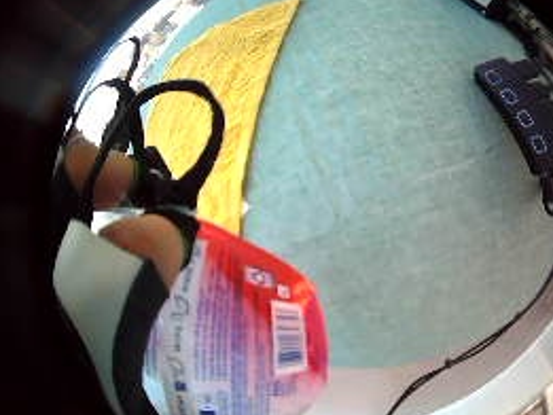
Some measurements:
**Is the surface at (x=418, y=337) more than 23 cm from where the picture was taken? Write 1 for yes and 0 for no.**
0

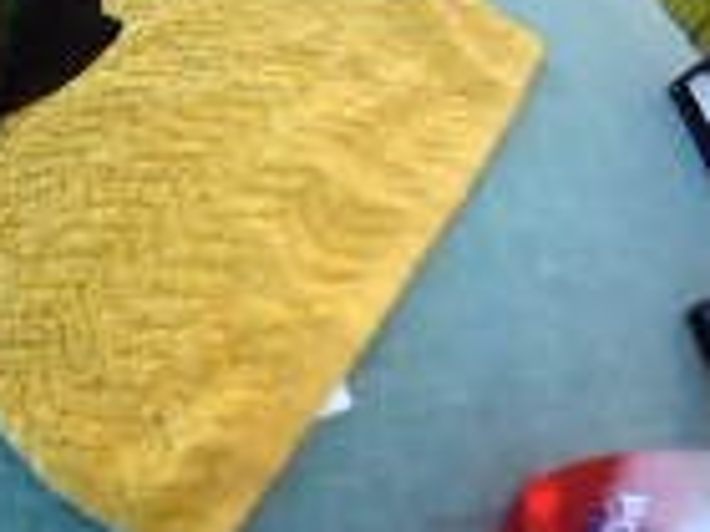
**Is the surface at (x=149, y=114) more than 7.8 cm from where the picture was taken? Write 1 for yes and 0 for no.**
1

